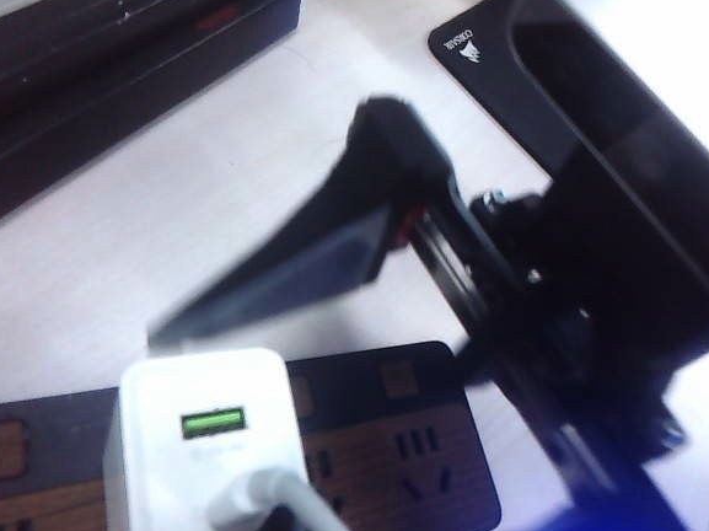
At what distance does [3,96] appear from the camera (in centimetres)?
18.1

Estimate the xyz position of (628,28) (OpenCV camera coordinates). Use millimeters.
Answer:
(39, -34, 80)

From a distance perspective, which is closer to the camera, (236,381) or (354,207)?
(236,381)

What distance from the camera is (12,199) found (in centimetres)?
20.2

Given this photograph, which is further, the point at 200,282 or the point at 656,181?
the point at 200,282

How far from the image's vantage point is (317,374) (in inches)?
7.63

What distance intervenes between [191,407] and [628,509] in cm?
9.2

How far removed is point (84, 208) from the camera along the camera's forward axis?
22.0cm

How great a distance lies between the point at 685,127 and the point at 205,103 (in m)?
0.222

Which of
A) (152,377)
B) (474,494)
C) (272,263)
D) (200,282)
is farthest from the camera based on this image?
(200,282)

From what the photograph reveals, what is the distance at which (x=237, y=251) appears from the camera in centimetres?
23.7

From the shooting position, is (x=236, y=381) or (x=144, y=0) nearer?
(x=236, y=381)

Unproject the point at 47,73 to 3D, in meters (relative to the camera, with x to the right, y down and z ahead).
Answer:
(-0.103, -0.065, 0.190)

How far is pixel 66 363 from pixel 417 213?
13.2 cm

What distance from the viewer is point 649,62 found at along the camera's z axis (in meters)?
0.079

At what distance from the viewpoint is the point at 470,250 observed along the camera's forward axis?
16.1 cm

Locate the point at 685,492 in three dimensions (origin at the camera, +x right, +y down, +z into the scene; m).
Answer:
(0.163, 0.112, 0.274)

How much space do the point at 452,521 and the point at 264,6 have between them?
233mm

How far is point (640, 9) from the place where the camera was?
78 millimetres

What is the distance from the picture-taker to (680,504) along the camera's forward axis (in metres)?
0.270

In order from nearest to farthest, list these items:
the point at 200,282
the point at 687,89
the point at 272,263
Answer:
the point at 687,89, the point at 272,263, the point at 200,282

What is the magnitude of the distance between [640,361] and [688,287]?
2.2cm

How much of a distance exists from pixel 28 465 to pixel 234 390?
84mm
